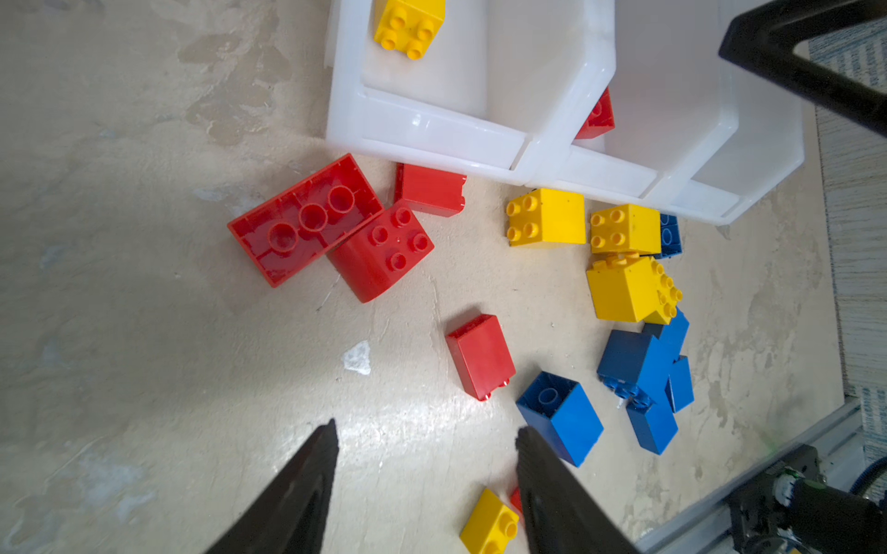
**Question:** To get to the blue brick at [559, 415], must the studded red square brick at [381, 249] move right or left in the picture?
A. right
B. left
**Answer:** A.

**Question:** Is the straight-line distance between the gripper's fingertips and the white bins at [431, 129] at most 6 cm?
A. No
B. Yes
**Answer:** A.

**Question:** Which direction, right or left, gets the upturned red oblong brick at [302, 220] over to the blue brick at [559, 415]?
A. left
B. right
**Answer:** B.

**Question:** Along the horizontal axis of the image, is the upturned red oblong brick at [302, 220] left or right of the loose bricks?
A. left
B. right
**Answer:** A.

**Question:** Going by the picture alone, is the studded red square brick at [381, 249] up or down from the blue brick at [559, 415]? Pick one.
A. up
B. down
**Answer:** A.

**Question:** Take the loose bricks as the reference point: in the frame, is the white bins at [431, 129] up or down from it?
A. up
B. down
**Answer:** A.

